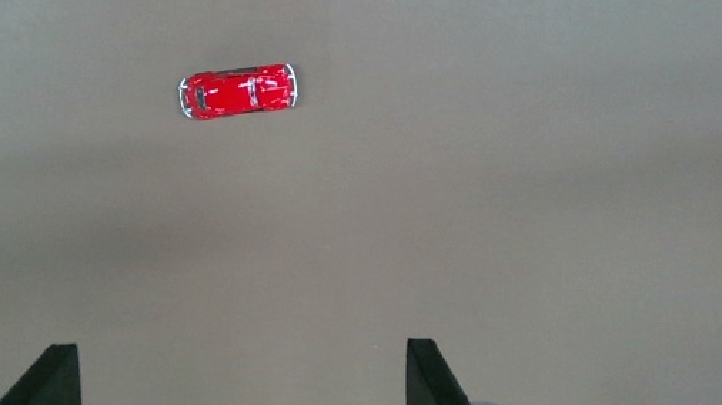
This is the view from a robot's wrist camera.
Left or right: where is the red beetle toy relative to the jaws?
[a] right
[b] left
=> b
by how far is the red beetle toy above or below the gripper axis in the wrist cam image
[a] up by 7.7 cm
[b] down by 7.7 cm
=> a
Estimate the camera's range to the red beetle toy.
[a] 78.8 cm
[b] 115.2 cm
[c] 36.8 cm
[d] 53.9 cm
=> d
